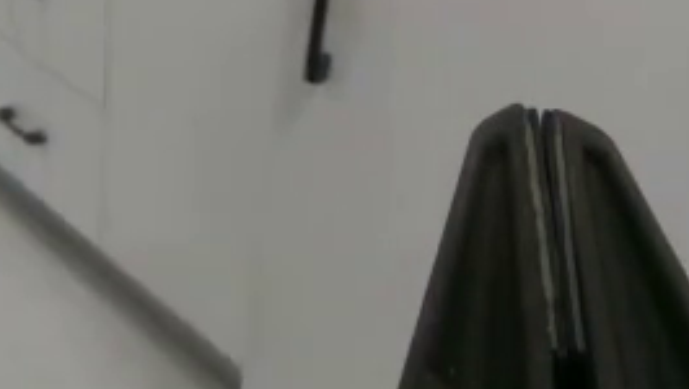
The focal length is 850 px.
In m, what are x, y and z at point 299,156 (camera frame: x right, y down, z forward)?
(-0.041, -0.038, 0.855)

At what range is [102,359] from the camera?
3.979 ft

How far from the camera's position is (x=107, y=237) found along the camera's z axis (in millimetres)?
1174

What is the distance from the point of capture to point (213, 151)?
0.954m

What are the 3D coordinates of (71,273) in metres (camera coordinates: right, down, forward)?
(-0.404, 0.117, 1.363)

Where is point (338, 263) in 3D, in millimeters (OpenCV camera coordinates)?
(-3, 68, 859)

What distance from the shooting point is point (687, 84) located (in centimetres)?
55.1

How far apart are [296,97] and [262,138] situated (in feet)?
0.244

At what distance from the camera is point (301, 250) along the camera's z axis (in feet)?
2.926

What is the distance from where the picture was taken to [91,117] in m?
1.120

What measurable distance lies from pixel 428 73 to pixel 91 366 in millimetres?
712

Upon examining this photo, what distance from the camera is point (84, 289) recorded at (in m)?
1.338

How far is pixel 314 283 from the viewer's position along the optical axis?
892mm

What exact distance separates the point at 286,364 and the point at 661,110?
543 mm

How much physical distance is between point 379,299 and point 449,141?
197 mm

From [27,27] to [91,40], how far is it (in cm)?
15.8

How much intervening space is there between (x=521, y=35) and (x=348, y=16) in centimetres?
18.4

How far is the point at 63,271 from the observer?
136.8 cm
